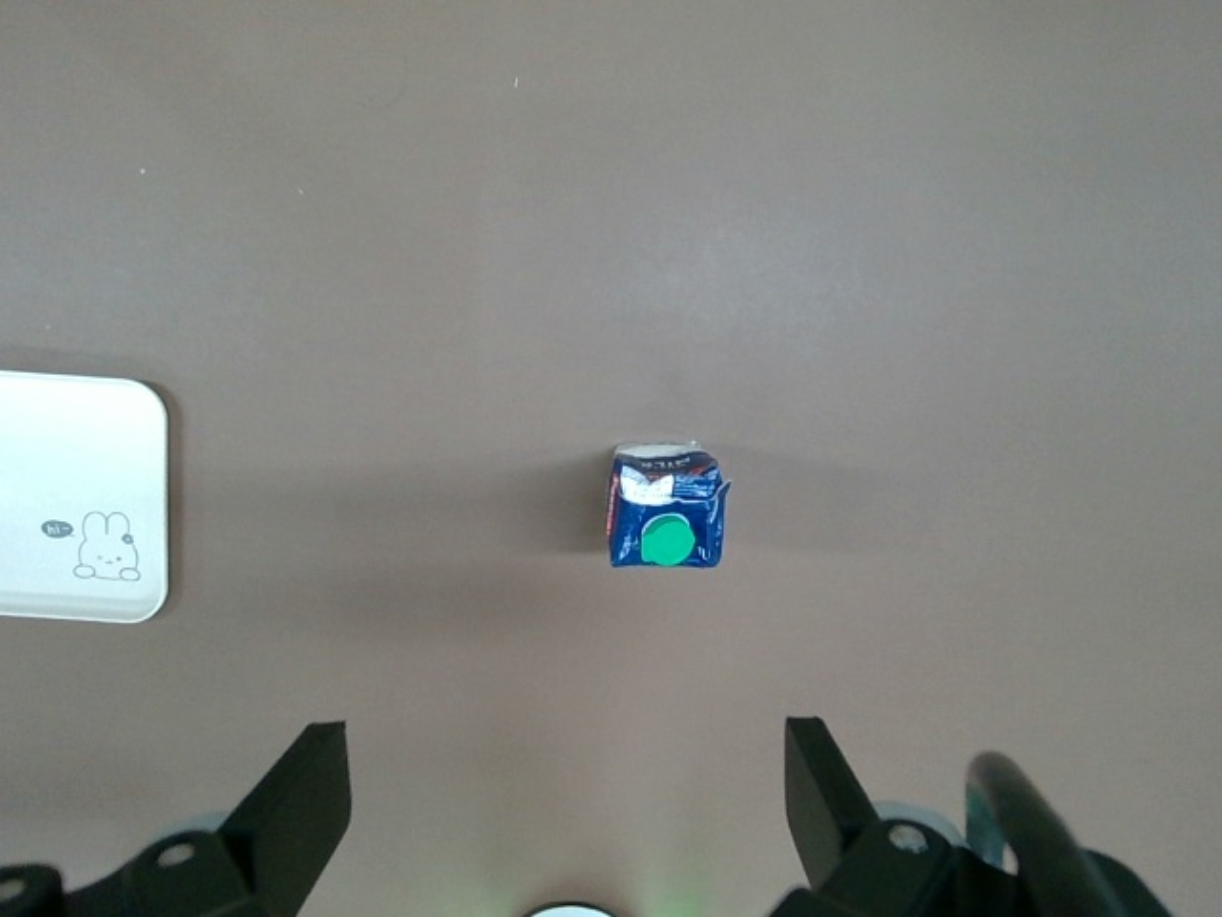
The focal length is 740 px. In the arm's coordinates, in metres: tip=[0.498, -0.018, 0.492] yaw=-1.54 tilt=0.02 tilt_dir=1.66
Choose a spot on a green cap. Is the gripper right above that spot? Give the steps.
Green cap: pixel (669, 539)
Spot straight below the gripper: (611, 463)
Offset right in the picture ≈ 0.039 m
Offset up in the picture ≈ -0.023 m
Picture right, in the arm's axes = (cos(yaw), sin(yaw)) = (cos(-1.54), sin(-1.54)) = (0.031, -1.000)
Picture up, in the arm's axes = (-sin(yaw), cos(yaw)) = (1.000, 0.031)
Move = offset right × picture right + offset up × picture up = 0.039 × (0.031, -1.000) + (-0.023) × (1.000, 0.031) = (-0.022, -0.040) m
New position = tip + move = (0.498, -0.018) + (-0.022, -0.040) = (0.476, -0.058) m
Length of the move = √((-0.022)² + (-0.040)²) = 0.046 m
Lined up (within 0.02 m)? 0.046 ≥ 0.02, so no
